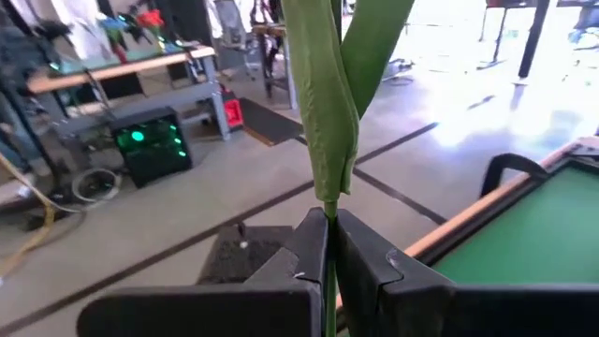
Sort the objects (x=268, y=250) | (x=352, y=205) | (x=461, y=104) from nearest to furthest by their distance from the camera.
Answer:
(x=268, y=250) → (x=352, y=205) → (x=461, y=104)

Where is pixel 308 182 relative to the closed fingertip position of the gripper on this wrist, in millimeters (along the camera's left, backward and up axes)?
(-32, -2113, -59)

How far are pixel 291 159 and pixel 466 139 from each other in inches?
57.35

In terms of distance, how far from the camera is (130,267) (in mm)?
1683

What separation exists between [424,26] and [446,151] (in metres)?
3.103

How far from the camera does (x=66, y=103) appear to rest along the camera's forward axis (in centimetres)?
229.4

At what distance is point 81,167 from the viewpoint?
2.438 m

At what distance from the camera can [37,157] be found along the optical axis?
250.1 cm

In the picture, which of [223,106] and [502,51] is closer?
[223,106]

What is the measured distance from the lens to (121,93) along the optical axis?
2493 mm

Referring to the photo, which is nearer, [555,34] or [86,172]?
[86,172]

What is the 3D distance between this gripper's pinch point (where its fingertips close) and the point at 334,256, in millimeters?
18

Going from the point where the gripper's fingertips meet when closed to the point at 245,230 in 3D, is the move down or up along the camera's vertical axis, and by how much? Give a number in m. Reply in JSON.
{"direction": "down", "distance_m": 0.169}

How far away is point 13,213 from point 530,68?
4.972 metres

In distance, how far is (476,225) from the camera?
0.493 meters

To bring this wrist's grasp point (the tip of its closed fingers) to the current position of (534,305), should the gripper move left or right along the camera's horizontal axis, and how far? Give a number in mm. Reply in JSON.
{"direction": "right", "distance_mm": 16}

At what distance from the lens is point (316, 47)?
8.8cm

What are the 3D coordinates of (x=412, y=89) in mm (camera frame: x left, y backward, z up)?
(-1318, -3634, 986)

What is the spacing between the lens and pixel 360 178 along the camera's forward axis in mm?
2180

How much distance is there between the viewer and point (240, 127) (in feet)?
10.519

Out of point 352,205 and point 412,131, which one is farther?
point 412,131

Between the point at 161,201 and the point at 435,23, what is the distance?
4495mm

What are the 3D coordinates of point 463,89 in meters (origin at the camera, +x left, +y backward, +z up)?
(-1.838, -3.436, 0.936)

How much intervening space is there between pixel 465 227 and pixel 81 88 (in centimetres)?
279.4

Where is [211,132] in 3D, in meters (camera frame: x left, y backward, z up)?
(0.954, -3.158, 0.406)

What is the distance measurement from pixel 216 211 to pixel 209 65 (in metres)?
1.353

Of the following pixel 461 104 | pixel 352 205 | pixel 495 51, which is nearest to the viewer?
pixel 352 205
